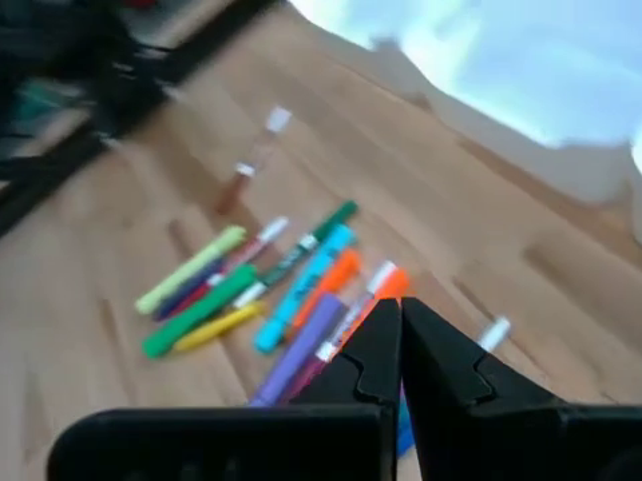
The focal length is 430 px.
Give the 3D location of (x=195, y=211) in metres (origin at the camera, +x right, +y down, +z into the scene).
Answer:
(-0.131, -0.030, 0.473)

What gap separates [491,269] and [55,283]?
1.586 ft

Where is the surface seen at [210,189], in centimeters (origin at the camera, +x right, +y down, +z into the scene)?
(-11.8, -5.6, 47.9)

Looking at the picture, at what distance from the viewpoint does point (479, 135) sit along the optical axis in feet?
1.091

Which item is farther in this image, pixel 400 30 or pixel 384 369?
pixel 400 30

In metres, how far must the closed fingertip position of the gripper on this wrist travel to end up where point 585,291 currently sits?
0.214

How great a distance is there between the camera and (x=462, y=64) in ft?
1.263

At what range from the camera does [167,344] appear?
38.9 centimetres

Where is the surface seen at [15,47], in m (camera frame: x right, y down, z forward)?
(-0.271, -0.172, 0.409)

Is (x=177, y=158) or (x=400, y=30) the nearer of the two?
(x=400, y=30)

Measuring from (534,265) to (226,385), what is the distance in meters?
0.252

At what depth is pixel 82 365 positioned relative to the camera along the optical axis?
0.438 meters

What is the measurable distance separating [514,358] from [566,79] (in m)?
0.234

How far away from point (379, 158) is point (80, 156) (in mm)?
455

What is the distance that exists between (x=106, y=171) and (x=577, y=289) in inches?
22.33

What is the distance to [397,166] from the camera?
37.8 cm

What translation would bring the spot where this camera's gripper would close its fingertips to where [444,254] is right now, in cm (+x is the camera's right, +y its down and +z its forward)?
(7.3, -0.8, 21.1)

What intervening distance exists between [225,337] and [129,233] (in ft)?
0.686

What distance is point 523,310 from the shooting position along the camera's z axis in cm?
27.4

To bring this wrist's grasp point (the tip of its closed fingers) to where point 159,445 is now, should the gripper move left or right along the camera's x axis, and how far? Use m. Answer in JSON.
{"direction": "left", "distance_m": 0.034}

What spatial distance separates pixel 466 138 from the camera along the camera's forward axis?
35.9 centimetres

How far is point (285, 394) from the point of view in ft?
1.054

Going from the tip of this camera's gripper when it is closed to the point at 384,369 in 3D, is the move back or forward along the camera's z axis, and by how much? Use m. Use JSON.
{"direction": "back", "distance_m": 0.040}

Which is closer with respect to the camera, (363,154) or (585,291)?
(585,291)

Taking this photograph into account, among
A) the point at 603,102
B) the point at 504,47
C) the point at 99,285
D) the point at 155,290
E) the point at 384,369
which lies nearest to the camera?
the point at 384,369

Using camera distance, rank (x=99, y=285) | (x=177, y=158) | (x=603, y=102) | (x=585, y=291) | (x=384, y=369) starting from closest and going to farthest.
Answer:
(x=384, y=369)
(x=585, y=291)
(x=603, y=102)
(x=99, y=285)
(x=177, y=158)

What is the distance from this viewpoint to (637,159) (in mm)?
209
